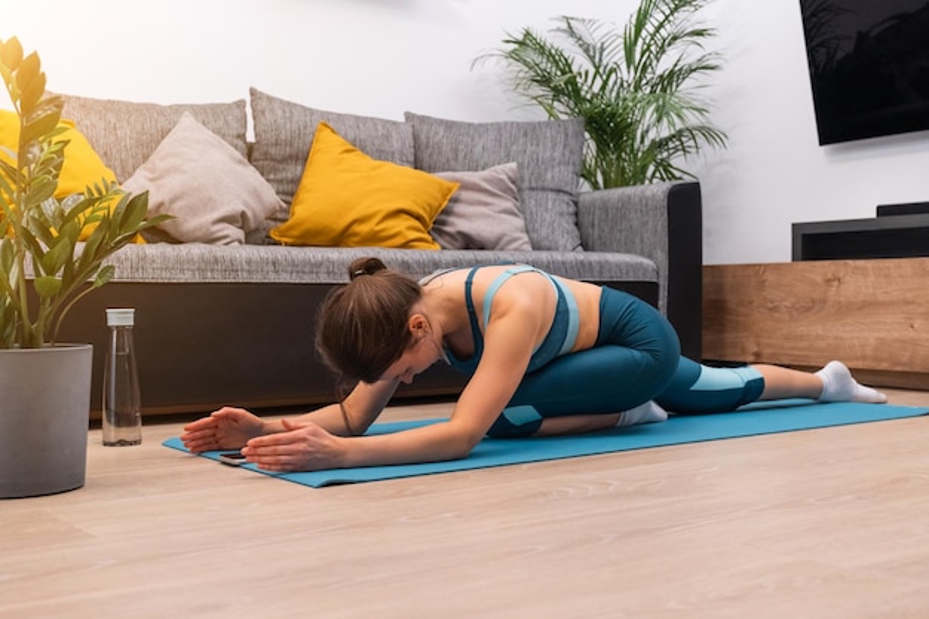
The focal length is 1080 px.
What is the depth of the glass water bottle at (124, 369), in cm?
229.9
